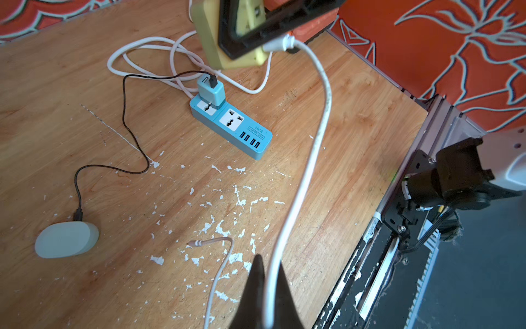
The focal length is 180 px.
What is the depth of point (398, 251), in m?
0.335
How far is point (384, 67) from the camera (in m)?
0.561
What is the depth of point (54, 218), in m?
0.265
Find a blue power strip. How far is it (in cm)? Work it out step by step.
Location: (234, 126)
Edges: (193, 98), (266, 148)
Size in pixels = sqrt((266 - 193)**2 + (148 - 98)**2) = 88 px
Physical size ~ 15.9 cm
Depth = focal length * physical size / size in pixels = 180 * 15.9 / 88 = 32.5 cm
